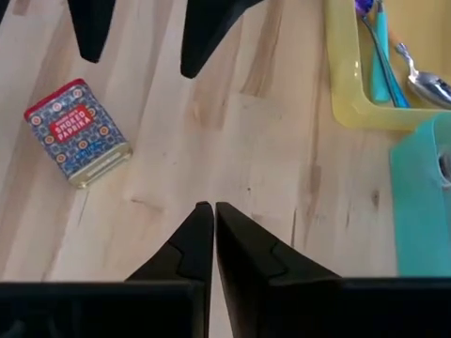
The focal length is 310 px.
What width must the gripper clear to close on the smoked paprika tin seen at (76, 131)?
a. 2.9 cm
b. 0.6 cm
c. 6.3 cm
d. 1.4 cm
c
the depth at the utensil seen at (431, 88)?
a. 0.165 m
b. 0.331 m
b
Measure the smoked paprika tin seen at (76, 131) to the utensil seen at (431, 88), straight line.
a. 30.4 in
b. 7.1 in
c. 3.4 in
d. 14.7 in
d
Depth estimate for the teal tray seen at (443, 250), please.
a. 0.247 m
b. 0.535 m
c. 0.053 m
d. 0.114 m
a
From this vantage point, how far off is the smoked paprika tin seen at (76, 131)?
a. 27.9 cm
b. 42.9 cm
a
